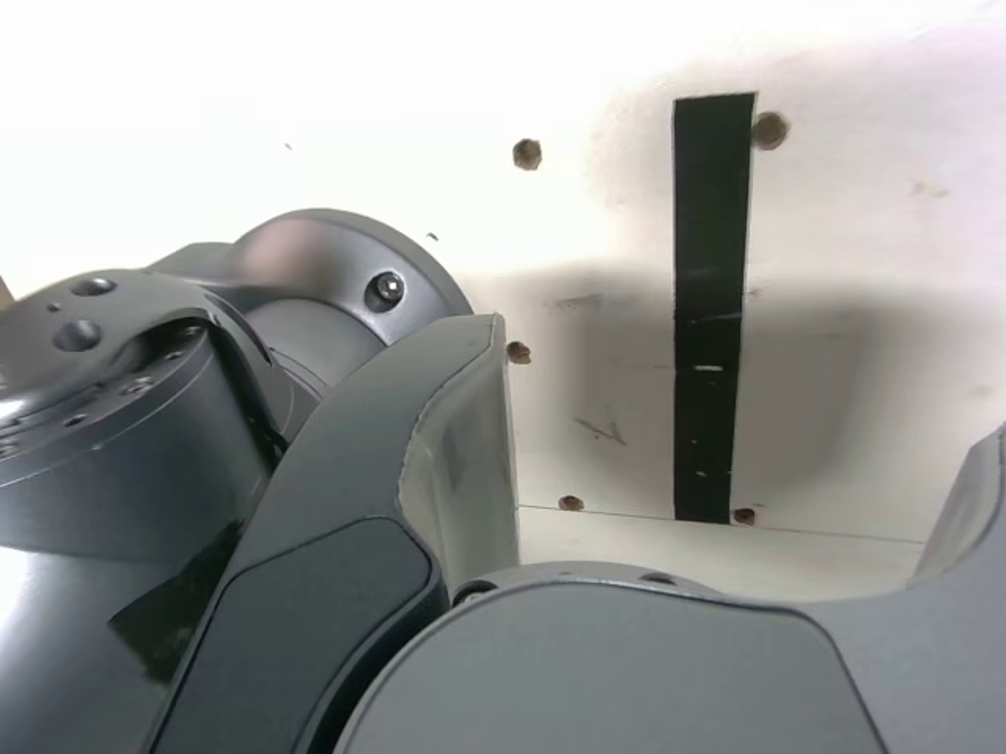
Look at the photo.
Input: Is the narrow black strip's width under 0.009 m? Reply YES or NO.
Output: NO.
